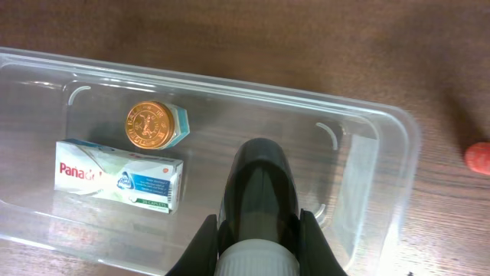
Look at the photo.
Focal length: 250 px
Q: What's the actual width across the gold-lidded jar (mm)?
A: Looks like 40 mm.
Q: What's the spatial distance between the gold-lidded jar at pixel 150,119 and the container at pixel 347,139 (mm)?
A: My estimate is 180 mm.
